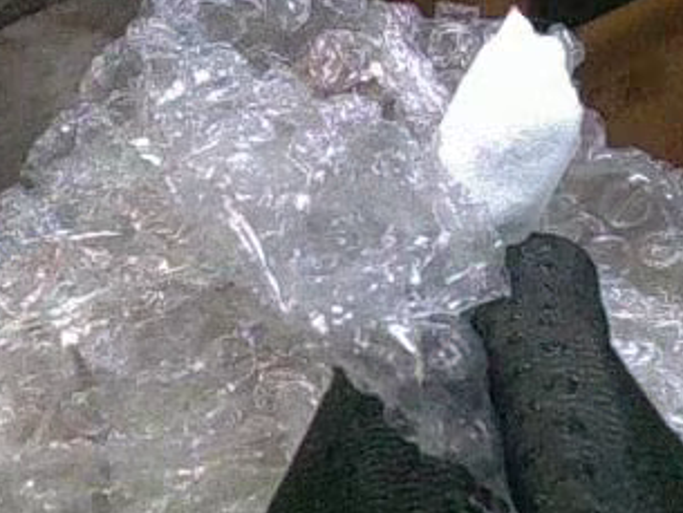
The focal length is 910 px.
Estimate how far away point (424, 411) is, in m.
0.069
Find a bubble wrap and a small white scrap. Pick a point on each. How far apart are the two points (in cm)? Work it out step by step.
Bubble wrap: pixel (68, 408), depth ≈ 10.4 cm
Small white scrap: pixel (509, 128), depth ≈ 8.5 cm
Gap in the image plane ≈ 5.6 cm
Depth gap = 10.4 − 8.5 = 1.9 cm
Straight-line distance = √(gap in the image plane² + depth gap²) = √(5.6² + 1.9²) = 5.9 cm
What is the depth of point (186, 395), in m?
0.104
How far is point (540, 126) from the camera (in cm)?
8.5
